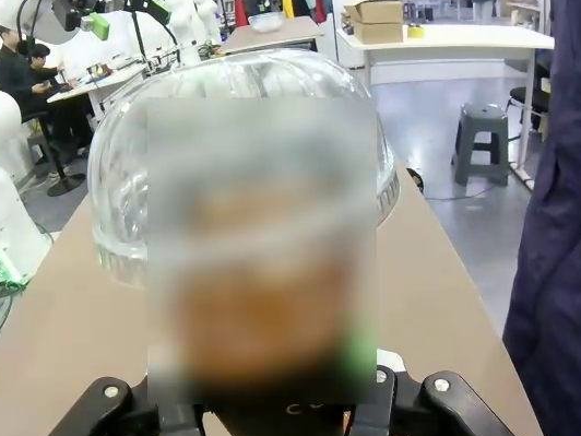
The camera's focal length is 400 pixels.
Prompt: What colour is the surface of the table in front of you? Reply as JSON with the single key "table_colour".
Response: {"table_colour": "light brown"}

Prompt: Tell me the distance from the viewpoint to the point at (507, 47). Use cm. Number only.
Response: 153.9

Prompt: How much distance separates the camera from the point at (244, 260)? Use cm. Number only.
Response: 8.0

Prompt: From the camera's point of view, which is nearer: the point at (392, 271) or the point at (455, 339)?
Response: point at (455, 339)

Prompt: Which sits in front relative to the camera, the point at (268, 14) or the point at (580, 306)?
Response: point at (580, 306)

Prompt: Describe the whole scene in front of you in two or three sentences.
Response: A large, clear, ribbed container sits on a table below your camera, and a blurred patch hides much of the middle of the view. The room beyond looks like a workshop or lab, with more tables, cardboard boxes, a stool and people seated on the left. Someone in dark blue clothing is partly visible at the right edge.

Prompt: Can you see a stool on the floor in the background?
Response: Yes, there is a grey stool on the floor.

